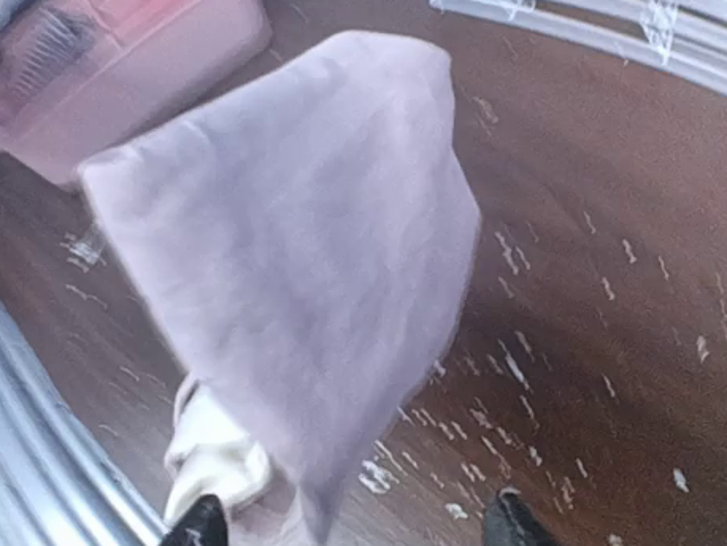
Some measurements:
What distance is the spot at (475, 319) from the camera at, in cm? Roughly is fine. Estimated at 27 cm.
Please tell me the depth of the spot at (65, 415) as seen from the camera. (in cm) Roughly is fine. Roughly 30 cm from the viewpoint.
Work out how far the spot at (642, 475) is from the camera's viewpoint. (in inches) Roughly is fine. That's 9 in.
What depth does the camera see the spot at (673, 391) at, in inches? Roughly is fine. About 9 in from the camera.
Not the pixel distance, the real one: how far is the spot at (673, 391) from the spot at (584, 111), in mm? My estimate is 172 mm.
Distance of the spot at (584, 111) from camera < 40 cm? yep
